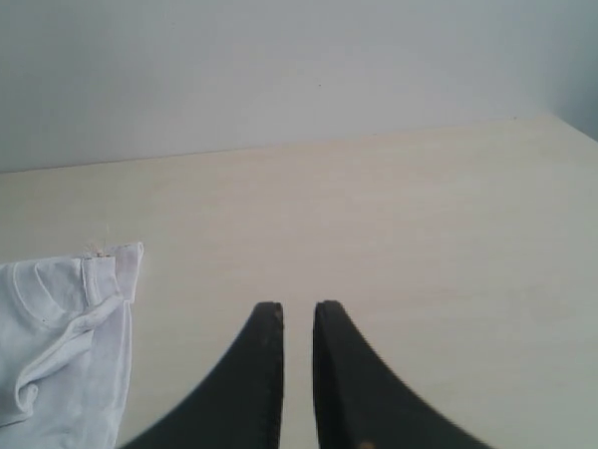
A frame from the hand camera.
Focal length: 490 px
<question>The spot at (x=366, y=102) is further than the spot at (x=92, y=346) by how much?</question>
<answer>29.2 cm.</answer>
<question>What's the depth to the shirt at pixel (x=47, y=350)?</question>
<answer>32.8 cm.</answer>
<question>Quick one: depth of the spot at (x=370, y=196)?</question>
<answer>55.1 cm.</answer>
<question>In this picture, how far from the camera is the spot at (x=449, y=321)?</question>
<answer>38.2 cm.</answer>
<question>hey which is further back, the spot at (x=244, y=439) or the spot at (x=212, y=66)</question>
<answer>The spot at (x=212, y=66).</answer>
